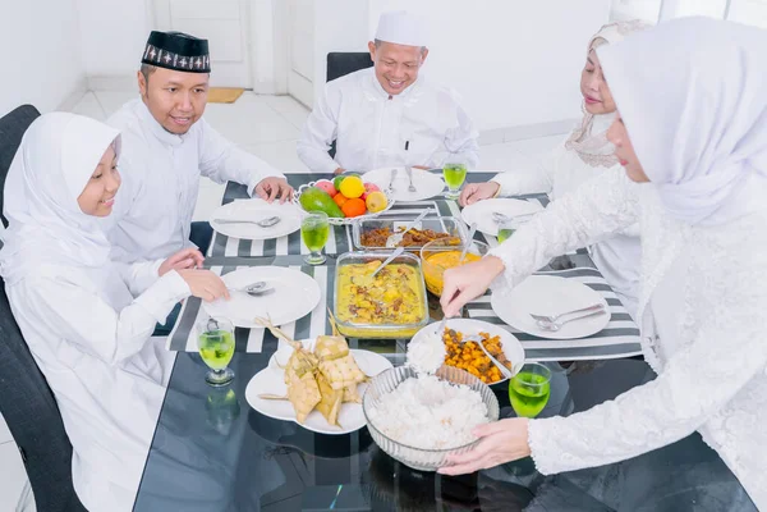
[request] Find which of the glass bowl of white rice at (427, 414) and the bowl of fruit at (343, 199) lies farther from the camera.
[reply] That's the bowl of fruit.
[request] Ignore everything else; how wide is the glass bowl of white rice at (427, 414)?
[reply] Roughly 0.22 m.
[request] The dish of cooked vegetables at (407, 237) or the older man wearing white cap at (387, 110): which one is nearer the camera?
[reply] Looks like the dish of cooked vegetables.
